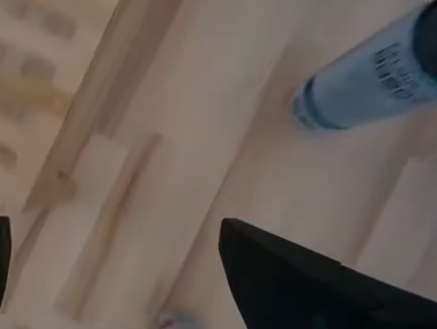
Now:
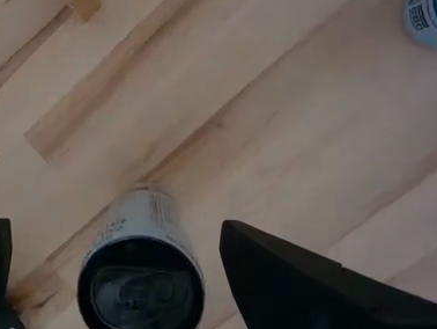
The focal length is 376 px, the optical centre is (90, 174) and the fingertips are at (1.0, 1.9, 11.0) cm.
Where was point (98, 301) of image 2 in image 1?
out of view
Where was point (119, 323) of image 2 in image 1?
out of view
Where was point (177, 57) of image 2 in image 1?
[149, 204]
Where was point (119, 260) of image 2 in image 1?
out of view
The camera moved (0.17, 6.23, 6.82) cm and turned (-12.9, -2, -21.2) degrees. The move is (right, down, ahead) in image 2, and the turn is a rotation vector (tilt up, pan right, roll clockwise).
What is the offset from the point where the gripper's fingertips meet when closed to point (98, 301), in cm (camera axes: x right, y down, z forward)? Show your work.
Same point in image 1: out of view, so can't triangulate
Depth ~ 16.6 cm
Right of the camera = (x - centre x) * depth / focal length = (98 - 90) * 16.6 / 376 = 0.4 cm
Down from the camera = (y - centre y) * depth / focal length = (301 - 174) * 16.6 / 376 = 5.6 cm
Offset = (right, down, depth) - fingertips = (0.4, 5.6, 16.6) - (1.0, 1.9, 11.0) = (-0.6, 3.7, 5.6) cm
Between the fingers? no
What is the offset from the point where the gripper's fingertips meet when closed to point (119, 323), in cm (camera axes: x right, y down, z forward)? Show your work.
Same point in image 1: out of view, so can't triangulate
Depth ~ 16.6 cm
Right of the camera = (x - centre x) * depth / focal length = (119 - 90) * 16.6 / 376 = 1.3 cm
Down from the camera = (y - centre y) * depth / focal length = (323 - 174) * 16.6 / 376 = 6.6 cm
Offset = (right, down, depth) - fingertips = (1.3, 6.6, 16.6) - (1.0, 1.9, 11.0) = (0.3, 4.7, 5.6) cm
Between the fingers? no
